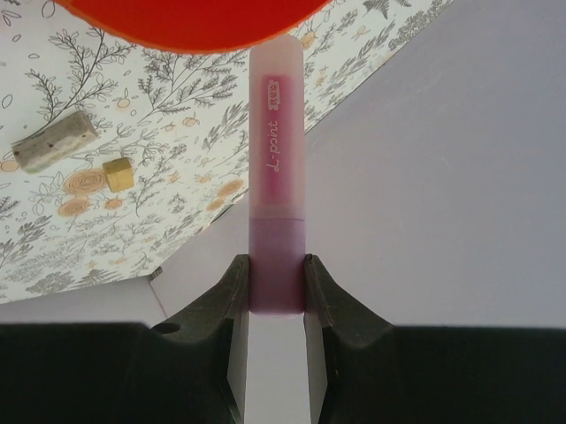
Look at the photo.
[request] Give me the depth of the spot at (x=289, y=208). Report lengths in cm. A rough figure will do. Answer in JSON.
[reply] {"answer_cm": 14}
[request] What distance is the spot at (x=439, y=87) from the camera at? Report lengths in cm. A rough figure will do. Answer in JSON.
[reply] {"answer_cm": 42}
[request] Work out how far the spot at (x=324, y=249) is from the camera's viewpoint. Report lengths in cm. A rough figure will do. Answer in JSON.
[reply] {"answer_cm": 50}
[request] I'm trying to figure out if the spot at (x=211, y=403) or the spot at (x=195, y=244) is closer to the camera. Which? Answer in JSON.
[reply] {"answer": "spot at (x=211, y=403)"}
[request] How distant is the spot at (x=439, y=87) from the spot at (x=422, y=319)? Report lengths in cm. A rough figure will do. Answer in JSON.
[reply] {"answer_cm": 29}
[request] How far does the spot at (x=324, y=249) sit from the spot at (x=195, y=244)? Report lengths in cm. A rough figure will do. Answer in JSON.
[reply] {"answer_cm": 24}
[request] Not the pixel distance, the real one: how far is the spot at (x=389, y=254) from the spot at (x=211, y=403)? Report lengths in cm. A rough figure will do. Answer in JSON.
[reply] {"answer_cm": 42}
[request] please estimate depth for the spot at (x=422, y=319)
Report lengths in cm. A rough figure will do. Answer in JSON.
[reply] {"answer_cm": 43}
